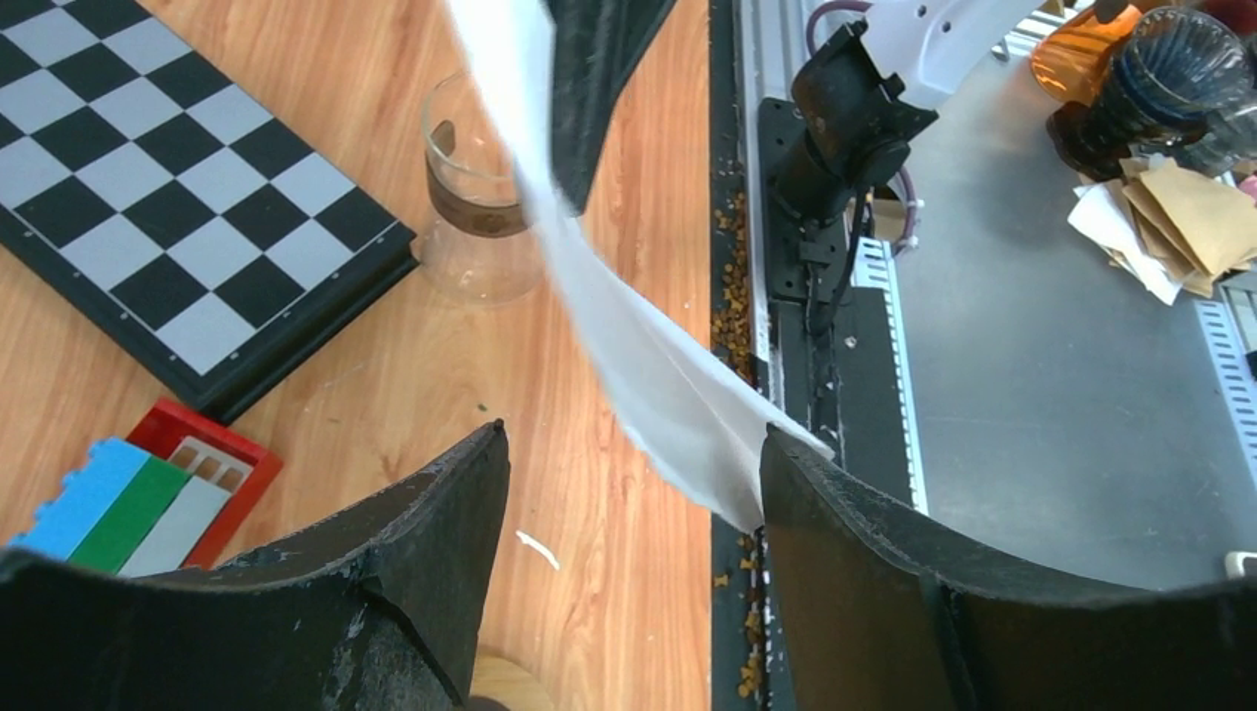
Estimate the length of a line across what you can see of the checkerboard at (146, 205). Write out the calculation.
Actual size ≈ 16.2 cm
Opposite edges: (69, 298), (242, 92)
Size in the image = √((242 − 69)² + (298 − 92)²) = 269 px
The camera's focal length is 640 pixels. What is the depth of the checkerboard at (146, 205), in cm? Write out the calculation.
Distance from the camera = focal length × actual size / size in the image = 640 × 16.2 / 269 = 38.5 cm
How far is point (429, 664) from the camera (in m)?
0.091
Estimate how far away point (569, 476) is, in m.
0.410
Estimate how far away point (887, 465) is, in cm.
46.7
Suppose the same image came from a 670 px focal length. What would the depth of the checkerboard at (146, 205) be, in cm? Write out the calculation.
Distance from the camera = focal length × actual size / size in the image = 670 × 16.2 / 269 = 40.3 cm
